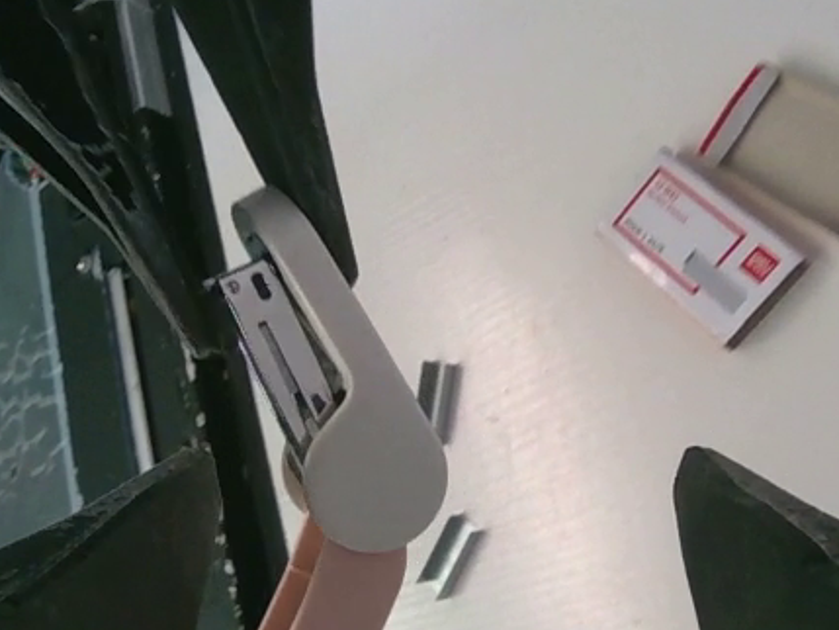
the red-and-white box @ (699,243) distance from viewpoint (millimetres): 293
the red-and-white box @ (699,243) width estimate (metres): 0.037
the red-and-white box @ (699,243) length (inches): 2.5
